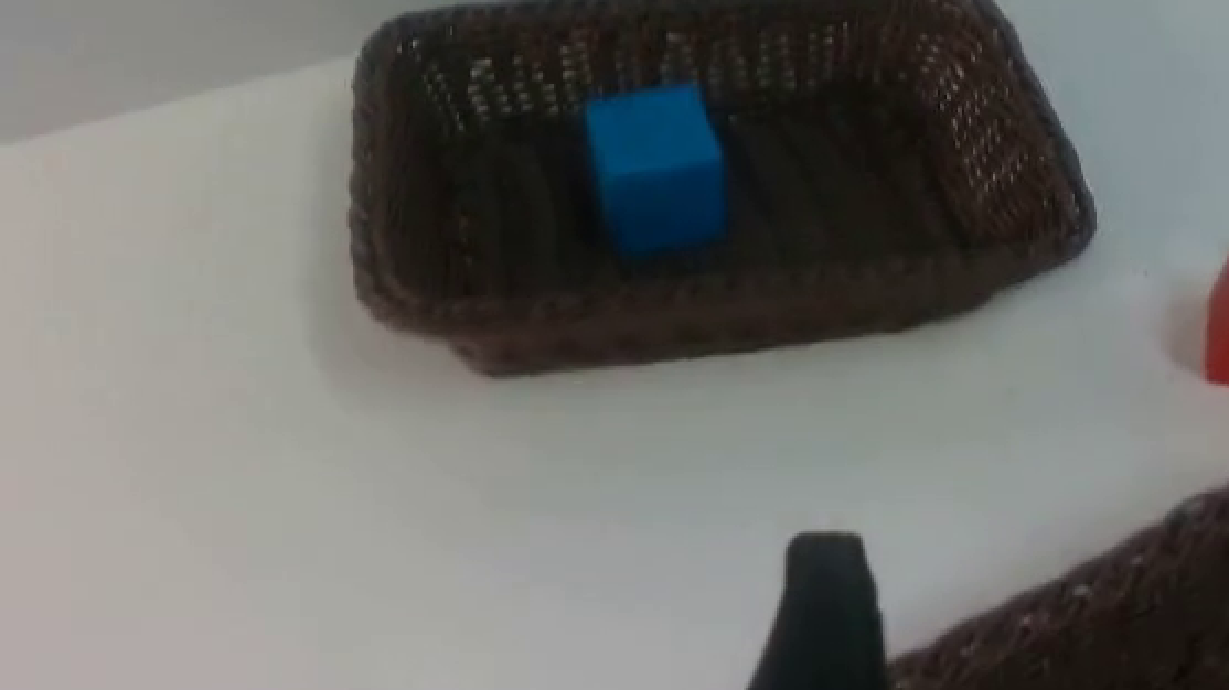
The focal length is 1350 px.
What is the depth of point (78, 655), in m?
0.483
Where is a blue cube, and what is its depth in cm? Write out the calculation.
Position in the image: (656, 168)
Edge pixels: (643, 92), (672, 250)
Size in the image = sqrt((672 - 643)^2 + (250 - 92)^2) = 161 px
Physical size: about 6.9 cm
Depth = focal length * physical size / size in the image = 1350 * 6.9 / 161 = 57.9 cm
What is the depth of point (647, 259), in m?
0.589
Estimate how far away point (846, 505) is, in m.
0.527
